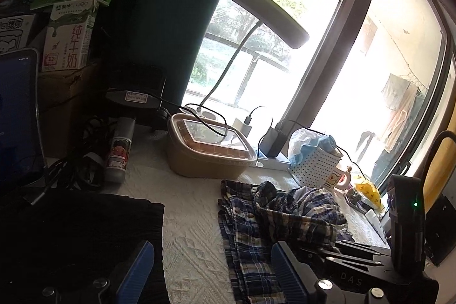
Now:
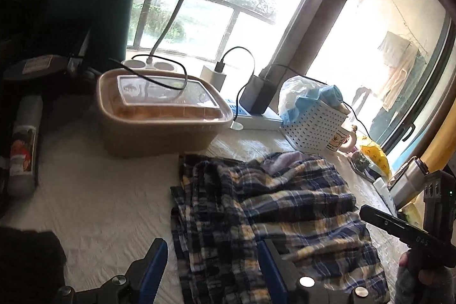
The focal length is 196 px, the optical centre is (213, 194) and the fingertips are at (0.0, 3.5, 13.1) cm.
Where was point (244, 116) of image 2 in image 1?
[263, 158]
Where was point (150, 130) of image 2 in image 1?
[207, 159]
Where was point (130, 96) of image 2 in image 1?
[194, 135]
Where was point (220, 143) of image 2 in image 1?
[245, 176]
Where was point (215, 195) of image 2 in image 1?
[248, 205]
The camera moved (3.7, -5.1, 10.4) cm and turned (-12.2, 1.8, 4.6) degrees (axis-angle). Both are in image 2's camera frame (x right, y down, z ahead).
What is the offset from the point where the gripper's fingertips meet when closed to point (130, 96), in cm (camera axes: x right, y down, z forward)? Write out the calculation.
In image 1: (194, 135)
Lens distortion: too large to triangulate
Estimated depth ≈ 17.2 cm
Right of the camera ≈ -8.6 cm
Down from the camera ≈ -10.2 cm
From the fingertips = (right, down, depth) - fingertips = (-8.6, -10.2, 17.2) - (0.0, 3.5, 13.1) = (-8.6, -13.7, 4.1) cm
Is that point where the fingertips would close? no
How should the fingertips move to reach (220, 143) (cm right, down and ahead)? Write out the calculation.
In image 1: (245, 176)
Lens distortion: small
Without the rotation = (245, 176) rotated by (12.2, -1.8, -4.6) degrees = (237, 130)
Disparity in x = 237 - 220 = 17 px
Pixels from centre = 237 - 213 = 24 px
Depth = (focal length * move right - pixels from centre * move ahead) / disparity = (196 * 3.7 - 24 * 10.4) / 17 = (725.2 - 249.6) / 17 = 475.6 / 17 = 28.0 cm
Right of the camera = (x - centre x) * depth / focal length = (220 - 213) * 28.0 / 196 = 1.0 cm
Down from the camera = (y - centre y) * depth / focal length = (143 - 194) * 28.0 / 196 = -7.3 cm
From the fingertips = (right, down, depth) - fingertips = (1.0, -7.3, 28.0) - (0.0, 3.5, 13.1) = (1.0, -10.8, 14.9) cm
Is that point where the fingertips would close? no
